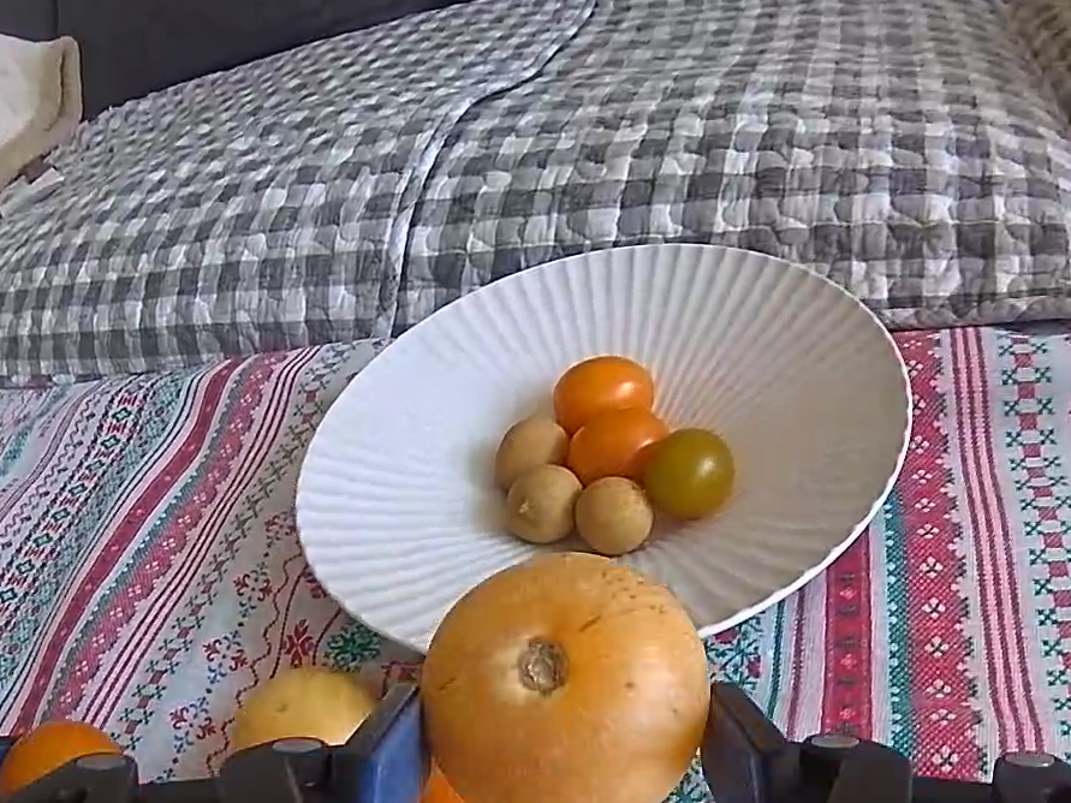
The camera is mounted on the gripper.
Give the depth of the greenish tomato relative to the camera. Answer: 27.9 centimetres
For a two-finger grasp, how wide is the greenish tomato? Answer: 2.9 centimetres
How far back from the lens is the white ribbed plate? Answer: 32.6 centimetres
